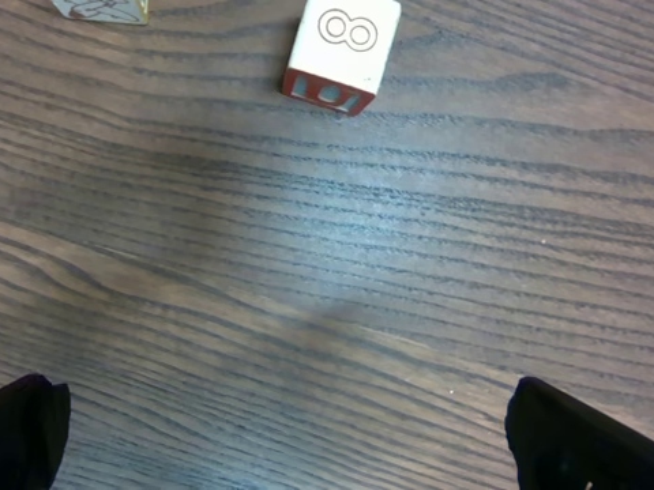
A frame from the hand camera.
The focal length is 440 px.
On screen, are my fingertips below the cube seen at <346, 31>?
Yes.
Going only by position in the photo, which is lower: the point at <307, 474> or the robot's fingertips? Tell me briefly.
The point at <307, 474> is lower in the photo.
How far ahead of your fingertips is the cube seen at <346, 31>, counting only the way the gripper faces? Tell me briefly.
3.4 in along the approach axis.
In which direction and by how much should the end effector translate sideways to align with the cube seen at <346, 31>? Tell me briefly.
Just about 1.0 in to the right.
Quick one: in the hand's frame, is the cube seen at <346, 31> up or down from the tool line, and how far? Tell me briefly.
Move the gripper 2.8 in up.
